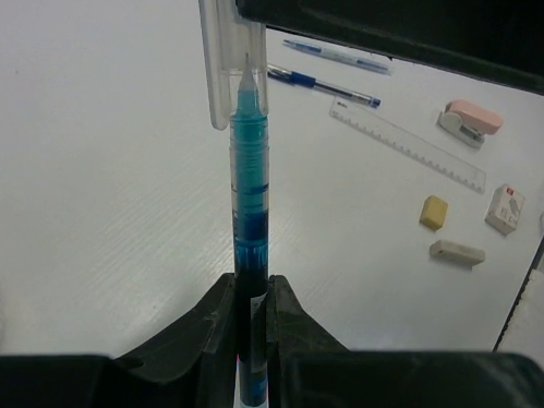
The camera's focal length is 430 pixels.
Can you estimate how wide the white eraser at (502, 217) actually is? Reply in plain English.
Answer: The span of the white eraser at (502, 217) from edge to edge is 3.3 centimetres.
